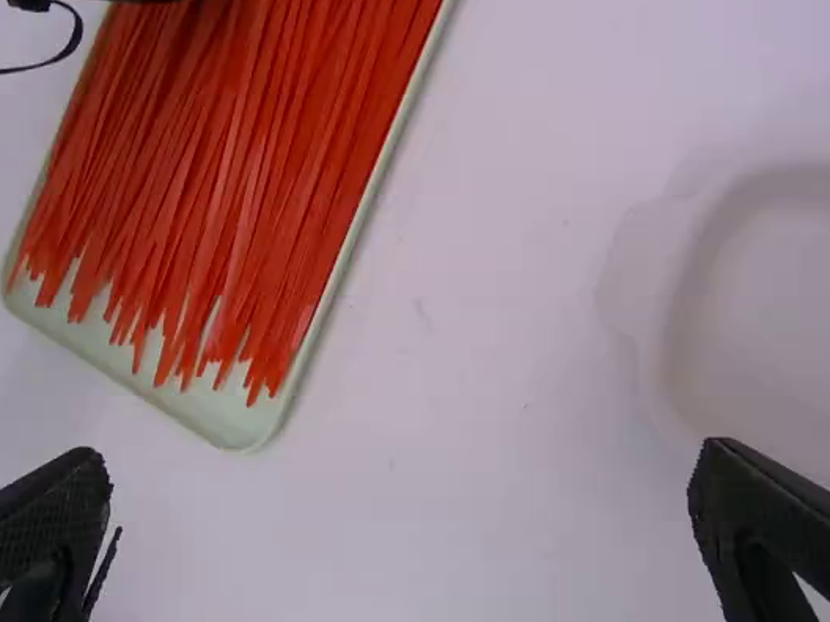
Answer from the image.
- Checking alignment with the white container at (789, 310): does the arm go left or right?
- Right.
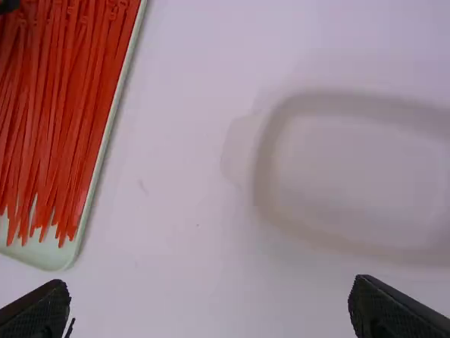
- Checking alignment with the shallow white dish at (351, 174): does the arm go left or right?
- Right.
